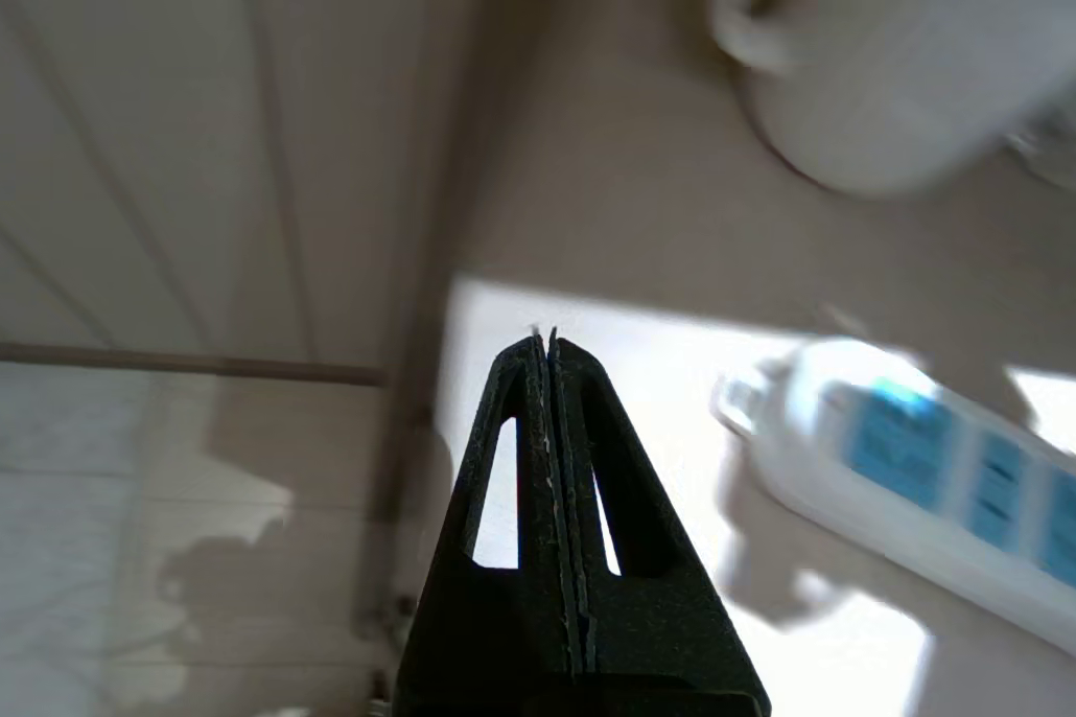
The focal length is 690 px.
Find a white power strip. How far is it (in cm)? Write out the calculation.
Pixel: (881, 453)
Edges: (918, 573), (1000, 417)
Size in pixels = sqrt((1000 - 918)^2 + (573 - 417)^2) = 176 px
Physical size: about 5.5 cm
Depth = focal length * physical size / size in pixels = 690 * 5.5 / 176 = 21.6 cm
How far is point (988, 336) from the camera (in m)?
0.270
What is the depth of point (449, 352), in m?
0.228
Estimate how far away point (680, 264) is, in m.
0.258
